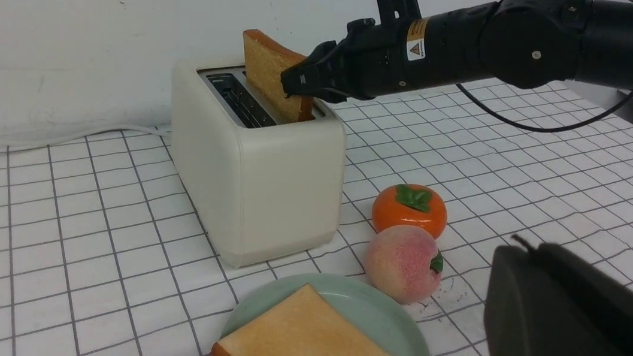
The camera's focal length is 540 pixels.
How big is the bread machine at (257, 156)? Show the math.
Actual span ≈ 17.0 cm
Endpoints: (256, 262), (259, 92)
Apparent span = √((259 − 256)² + (262 − 92)²) = 170 px
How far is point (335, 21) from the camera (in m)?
0.822
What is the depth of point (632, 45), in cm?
33.0
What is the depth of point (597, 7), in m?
0.344
